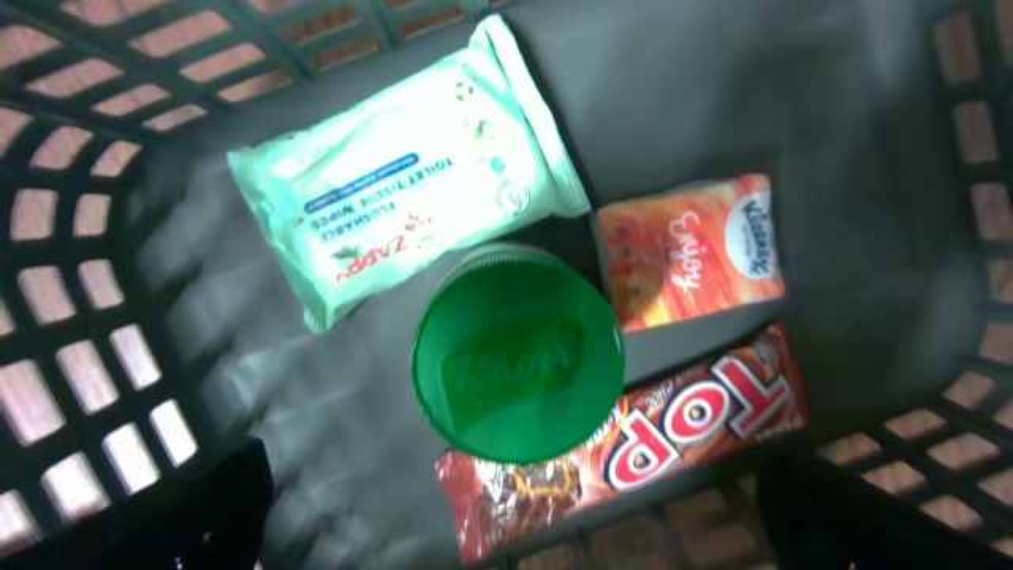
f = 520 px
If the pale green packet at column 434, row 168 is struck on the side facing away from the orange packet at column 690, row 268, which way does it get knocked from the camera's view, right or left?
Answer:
Right.
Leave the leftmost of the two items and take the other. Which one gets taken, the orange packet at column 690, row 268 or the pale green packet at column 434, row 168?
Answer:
The orange packet.
